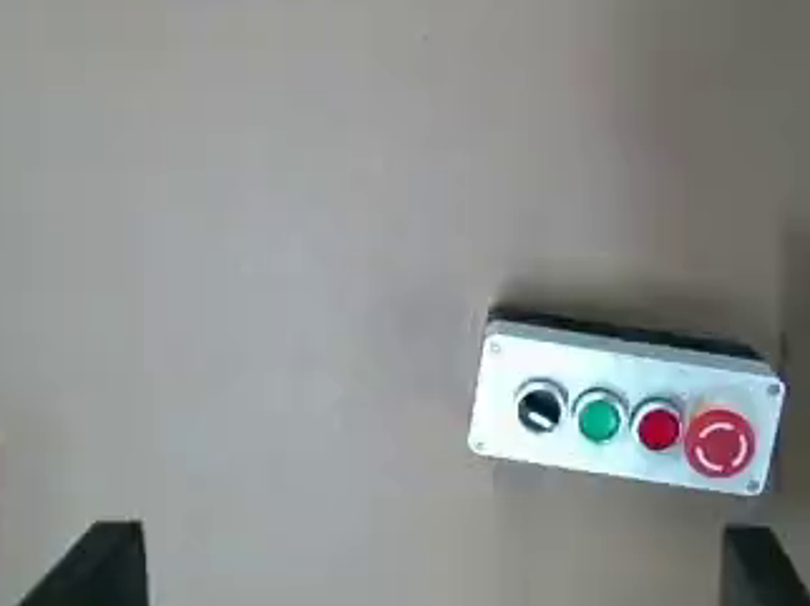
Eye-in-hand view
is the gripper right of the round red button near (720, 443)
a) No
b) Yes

a) No

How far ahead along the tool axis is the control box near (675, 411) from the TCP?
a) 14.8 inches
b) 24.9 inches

a) 14.8 inches

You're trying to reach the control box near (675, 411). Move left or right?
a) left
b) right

b) right

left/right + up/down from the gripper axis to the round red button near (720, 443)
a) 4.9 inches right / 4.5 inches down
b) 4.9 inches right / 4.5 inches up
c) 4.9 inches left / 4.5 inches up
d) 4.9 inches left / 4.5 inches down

a) 4.9 inches right / 4.5 inches down

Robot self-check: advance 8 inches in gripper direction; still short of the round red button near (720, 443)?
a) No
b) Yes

b) Yes

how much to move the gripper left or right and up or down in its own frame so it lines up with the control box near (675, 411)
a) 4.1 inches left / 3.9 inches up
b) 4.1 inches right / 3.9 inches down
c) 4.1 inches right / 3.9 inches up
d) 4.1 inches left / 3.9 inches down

b) 4.1 inches right / 3.9 inches down

